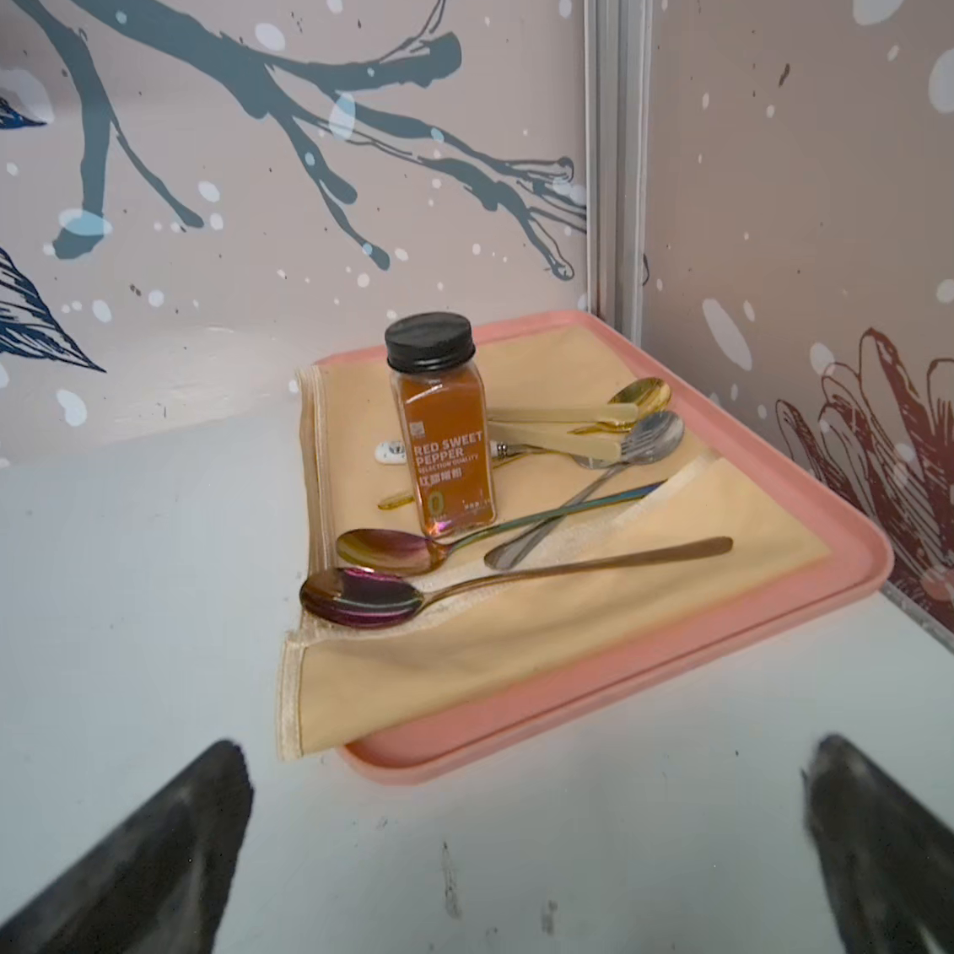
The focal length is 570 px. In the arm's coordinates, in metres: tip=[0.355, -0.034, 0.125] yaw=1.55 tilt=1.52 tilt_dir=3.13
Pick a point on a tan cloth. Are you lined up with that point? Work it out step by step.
Tan cloth: at (498, 659)
Going straight down, the gripper lands: below the image
Gap right in the image ≈ -0.016 m
Gap up in the image ≈ 0.110 m
Image right, in the arm's axes = (cos(yaw), sin(yaw)) = (cos(1.55), sin(1.55)) = (0.021, 1.000)
Image up, in the arm's axes = (-sin(yaw), cos(yaw)) = (-1.000, 0.021)
Move = gap right × image right + gap up × image up = -0.016 × (0.021, 1.000) + 0.110 × (-1.000, 0.021) = (-0.110, -0.014) m
Goal = tip + move = (0.355, -0.034) + (-0.110, -0.014) = (0.245, -0.048) m
Length of the move = √((-0.110)² + (-0.014)²) = 0.111 m
Lined up (within 0.02 m)? 0.111 ≥ 0.02, so no
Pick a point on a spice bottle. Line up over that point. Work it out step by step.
Spice bottle: at (441, 434)
Going straight down, the gripper lands: below the image
Gap right in the image ≈ -0.045 m
Gap up in the image ≈ 0.189 m
Image right, in the arm's axes = (cos(yaw), sin(yaw)) = (cos(1.55), sin(1.55)) = (0.021, 1.000)
Image up, in the arm's axes = (-sin(yaw), cos(yaw)) = (-1.000, 0.021)
Move = gap right × image right + gap up × image up = -0.045 × (0.021, 1.000) + 0.189 × (-1.000, 0.021) = (-0.190, -0.041) m
Goal = tip + move = (0.355, -0.034) + (-0.190, -0.041) = (0.165, -0.075) m
Length of the move = √((-0.190)² + (-0.041)²) = 0.194 m
Lined up before moving (within 0.02 m)? 0.194 ≥ 0.02, so no
